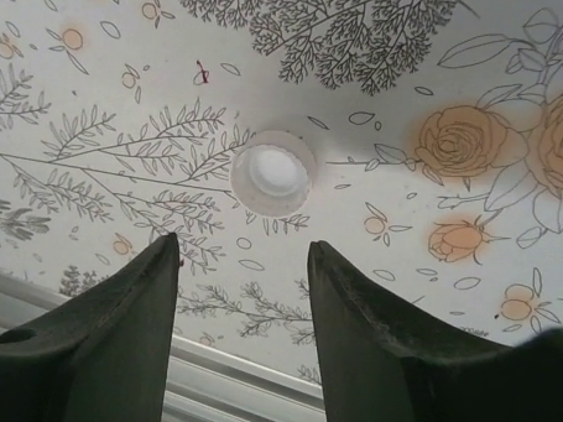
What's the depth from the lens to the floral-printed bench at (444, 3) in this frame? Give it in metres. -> 0.15 m or so.
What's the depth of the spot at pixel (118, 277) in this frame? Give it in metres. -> 0.11 m or so.
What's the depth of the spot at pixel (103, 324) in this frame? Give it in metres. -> 0.08 m or so.
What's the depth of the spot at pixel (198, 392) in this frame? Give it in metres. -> 0.27 m or so.
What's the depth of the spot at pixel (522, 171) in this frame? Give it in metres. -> 0.17 m or so.
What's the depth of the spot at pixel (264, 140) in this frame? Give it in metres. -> 0.18 m or so.
